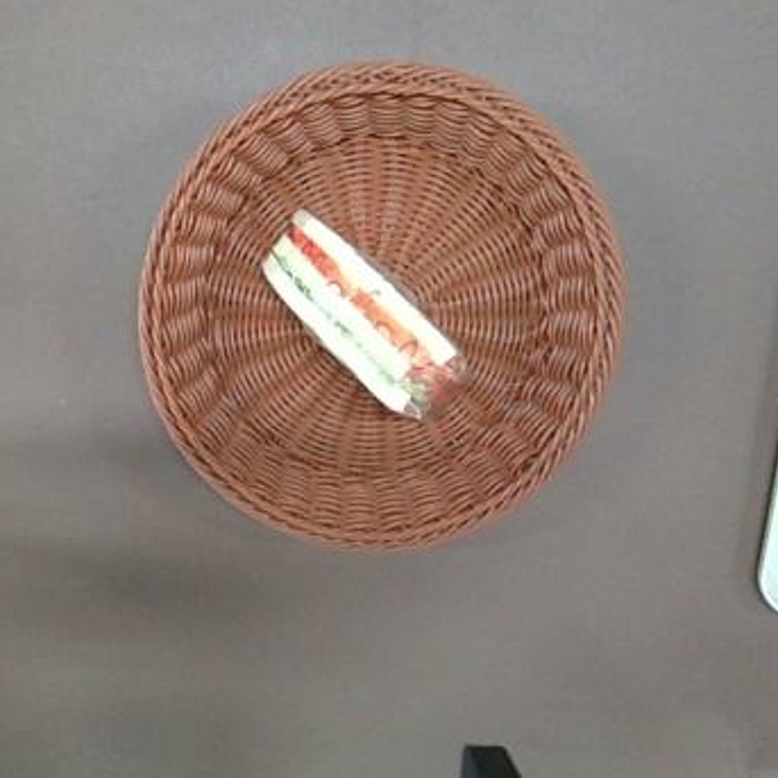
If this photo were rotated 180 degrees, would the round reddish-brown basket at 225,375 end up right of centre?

Yes.

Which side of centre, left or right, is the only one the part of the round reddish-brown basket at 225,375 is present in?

Left.

